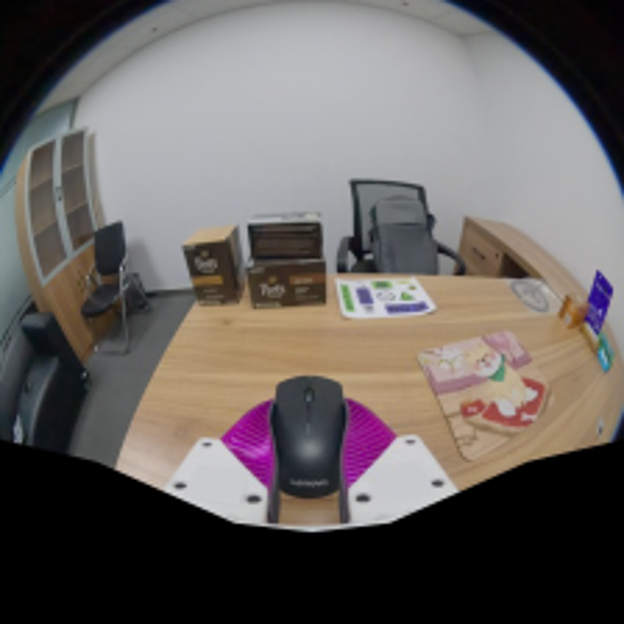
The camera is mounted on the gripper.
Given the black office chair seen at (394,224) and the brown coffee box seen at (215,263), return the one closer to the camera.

The brown coffee box

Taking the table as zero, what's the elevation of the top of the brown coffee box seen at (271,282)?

Roughly 3.7 inches

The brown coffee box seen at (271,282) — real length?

Roughly 5.6 inches

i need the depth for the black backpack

Roughly 40.9 inches

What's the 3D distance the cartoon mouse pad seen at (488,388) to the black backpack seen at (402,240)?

Roughly 34.6 inches

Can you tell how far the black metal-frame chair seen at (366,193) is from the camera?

Roughly 43.7 inches

